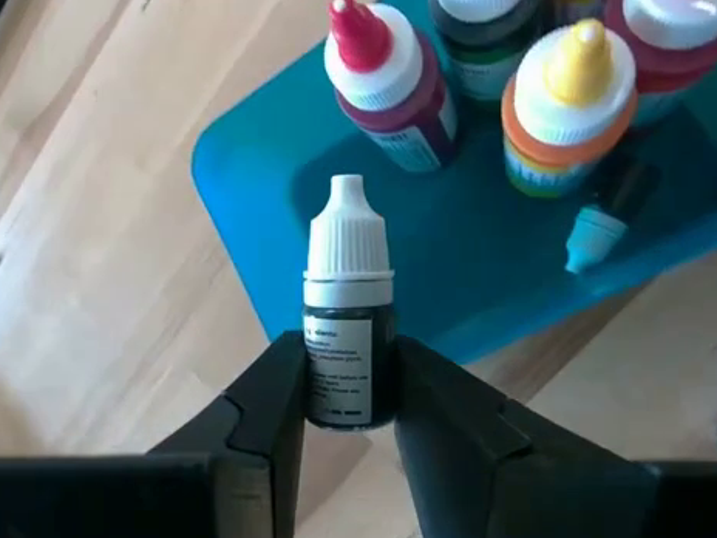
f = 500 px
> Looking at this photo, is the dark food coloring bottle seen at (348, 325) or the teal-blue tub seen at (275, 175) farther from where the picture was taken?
the teal-blue tub
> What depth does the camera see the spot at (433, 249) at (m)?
0.230 meters
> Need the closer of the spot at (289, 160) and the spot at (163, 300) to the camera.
the spot at (289, 160)
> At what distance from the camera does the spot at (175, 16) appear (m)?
0.279 meters
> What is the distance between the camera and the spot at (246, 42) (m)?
0.265 meters
